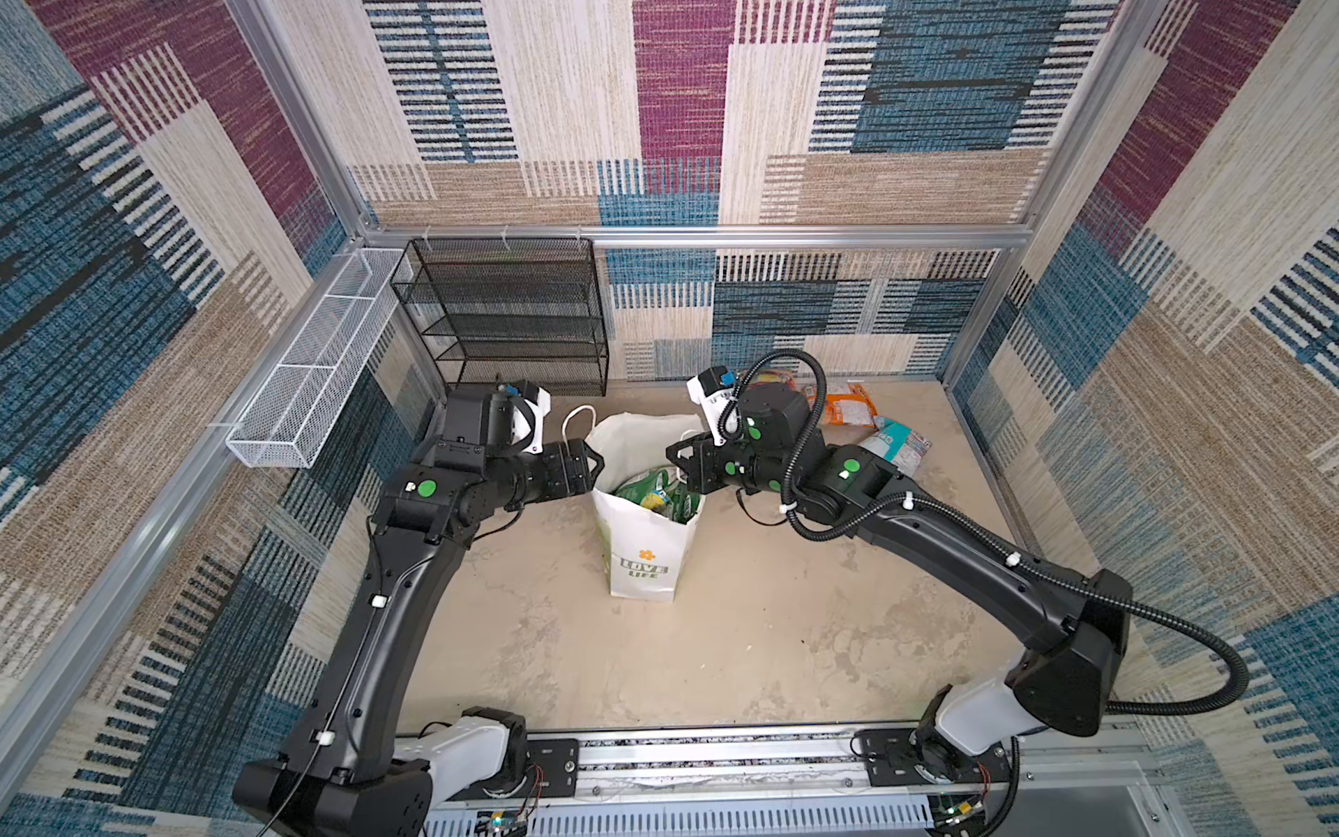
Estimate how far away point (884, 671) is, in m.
0.836
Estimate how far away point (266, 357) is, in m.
0.723
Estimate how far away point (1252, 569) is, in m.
0.617
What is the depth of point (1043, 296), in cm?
96.4
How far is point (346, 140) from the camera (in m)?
0.843
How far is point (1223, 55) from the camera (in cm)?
64.2
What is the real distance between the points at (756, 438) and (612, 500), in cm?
26.4
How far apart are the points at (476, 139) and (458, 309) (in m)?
0.363
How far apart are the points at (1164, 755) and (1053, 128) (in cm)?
96.4
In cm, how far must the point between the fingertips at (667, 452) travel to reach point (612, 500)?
10.3
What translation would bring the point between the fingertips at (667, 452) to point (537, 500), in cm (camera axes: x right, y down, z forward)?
-15.2, 5.4, -9.6
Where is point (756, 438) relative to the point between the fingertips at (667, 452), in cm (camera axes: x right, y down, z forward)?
9.6, -2.0, -16.5
